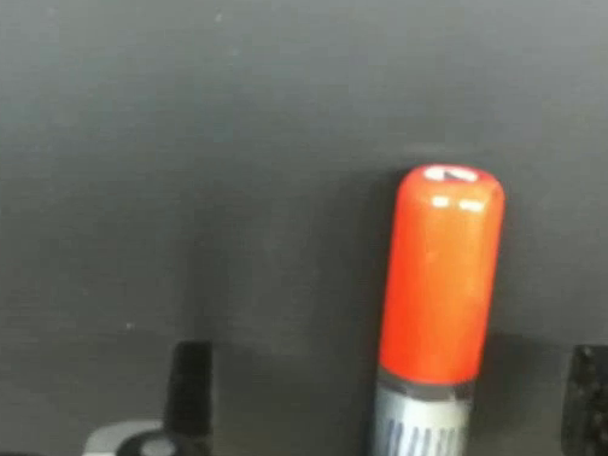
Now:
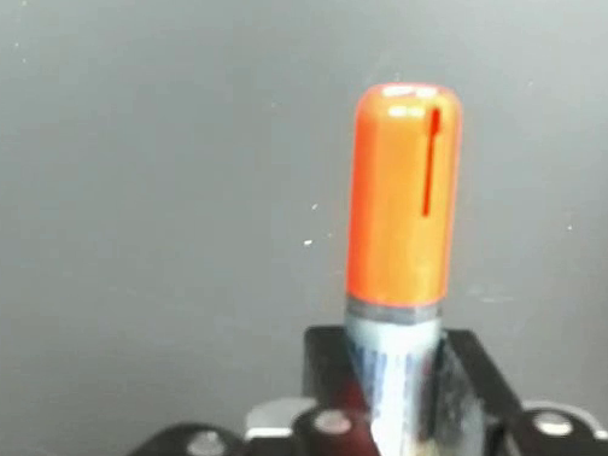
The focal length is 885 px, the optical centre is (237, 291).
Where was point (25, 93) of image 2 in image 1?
[228, 107]
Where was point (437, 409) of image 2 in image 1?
moved
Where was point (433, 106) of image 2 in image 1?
moved
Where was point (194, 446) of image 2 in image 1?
on the gripper
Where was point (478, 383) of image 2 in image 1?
on the gripper
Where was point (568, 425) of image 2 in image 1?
on the gripper
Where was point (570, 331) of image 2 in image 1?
out of view
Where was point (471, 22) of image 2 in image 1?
out of view
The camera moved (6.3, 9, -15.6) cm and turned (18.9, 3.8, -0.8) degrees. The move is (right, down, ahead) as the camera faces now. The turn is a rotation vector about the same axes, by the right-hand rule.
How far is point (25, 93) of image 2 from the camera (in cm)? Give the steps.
Match in image 1: (228, 107)
Lens distortion: small
Without the rotation = (228, 107) rotated by (-18.9, -3.8, 0.8) degrees = (170, 402)
Disparity in y = 402 - 93 = 309 px
Pixels from centre = 402 - 291 = 111 px
Depth = (focal length × move down - pixels from centre × move ahead) / disparity = (885 × 9 - 111 × (-15.6)) / 309 = (7965 - (-1731.6)) / 309 = 9696.6 / 309 = 31.4 cm
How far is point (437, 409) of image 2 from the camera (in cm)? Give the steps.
Match in image 1: it moved, so can't triangulate
Depth by eye ≈ 16.8 cm
